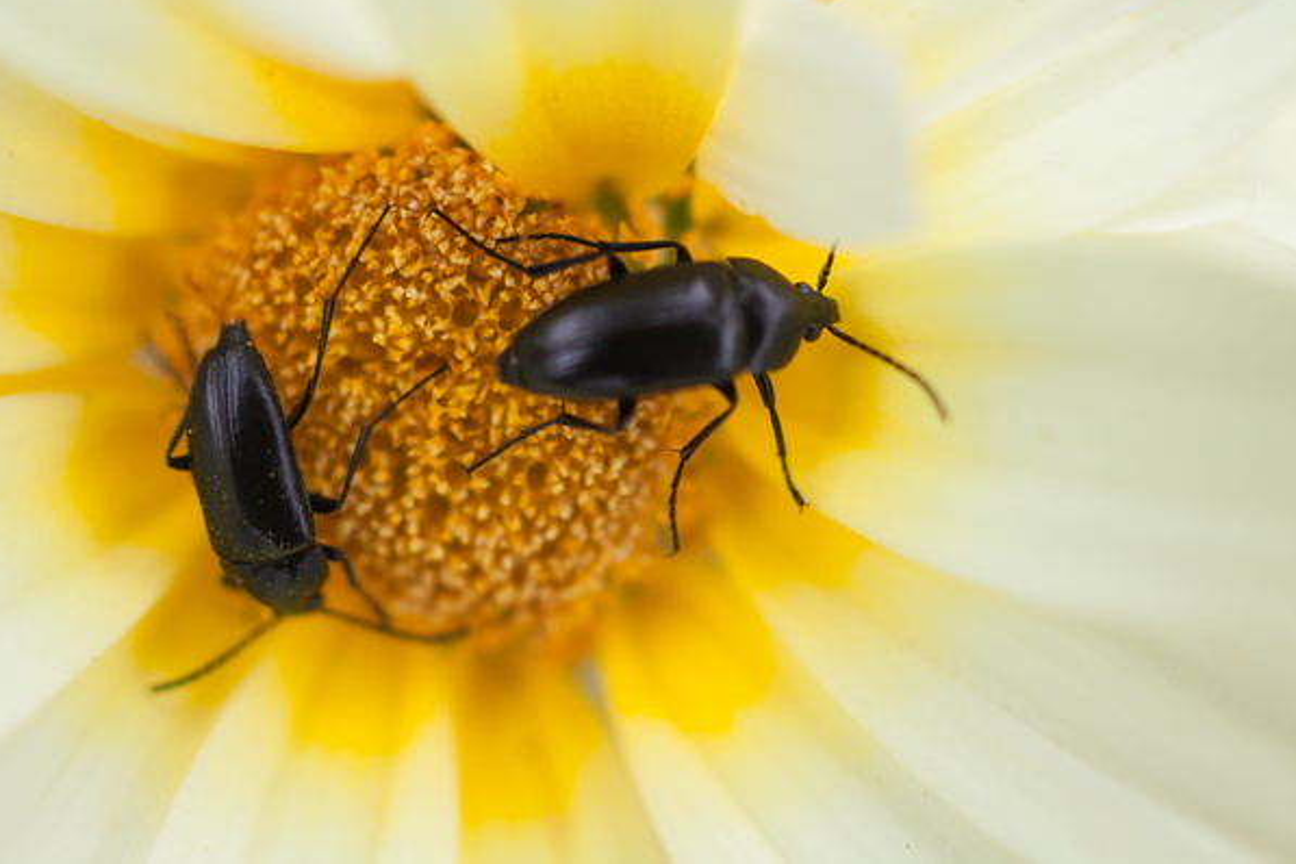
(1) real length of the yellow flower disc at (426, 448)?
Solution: Around 1.5 cm.
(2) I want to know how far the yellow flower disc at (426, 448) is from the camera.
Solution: Around 6.3 cm.
